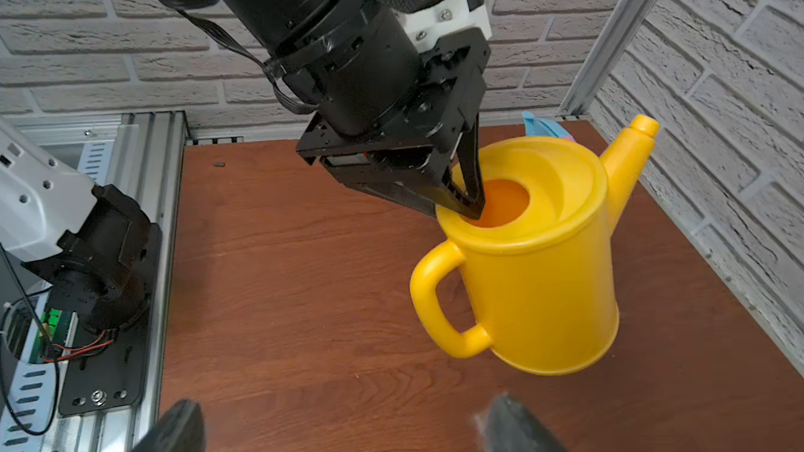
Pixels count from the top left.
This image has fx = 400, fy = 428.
The along-axis distance from the fingertips to the can located at 533,276 works out to 11 cm.
Relative to my fingers, the can located at 533,276 is on my right.
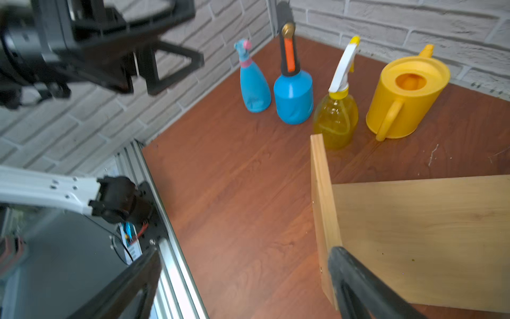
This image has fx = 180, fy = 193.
The along-axis distance from the fingertips to the plywood shelf rack located at 413,234 works out to 12 cm.
Relative to my fingers, the plywood shelf rack located at 413,234 is on my right.
